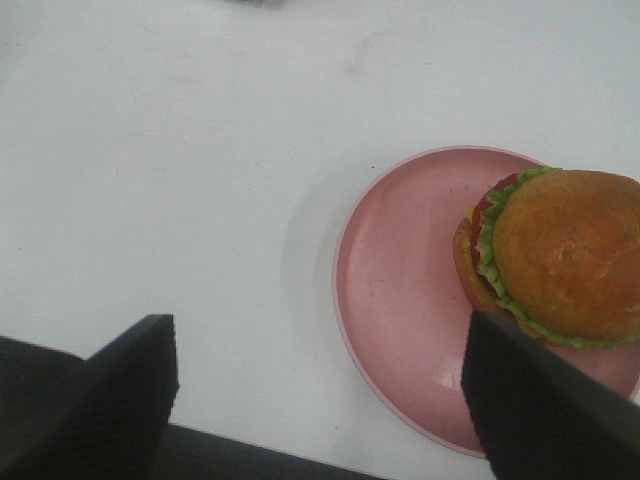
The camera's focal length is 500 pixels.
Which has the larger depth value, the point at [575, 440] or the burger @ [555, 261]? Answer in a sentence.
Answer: Of the point at [575, 440] and the burger @ [555, 261], the more remote from the camera is the burger @ [555, 261].
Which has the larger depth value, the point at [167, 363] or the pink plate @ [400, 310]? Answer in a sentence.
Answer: Of the point at [167, 363] and the pink plate @ [400, 310], the more remote from the camera is the pink plate @ [400, 310].
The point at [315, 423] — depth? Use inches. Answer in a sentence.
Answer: Relative to the camera, the point at [315, 423] sits at a depth of 12.3 inches.
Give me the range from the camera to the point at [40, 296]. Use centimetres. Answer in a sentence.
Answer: Along the camera's viewing axis, the point at [40, 296] is 33.5 centimetres out.
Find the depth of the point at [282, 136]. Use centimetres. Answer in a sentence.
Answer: From the viewpoint of this photo, the point at [282, 136] is 39.7 centimetres away.
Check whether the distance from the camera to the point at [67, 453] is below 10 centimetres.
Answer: yes
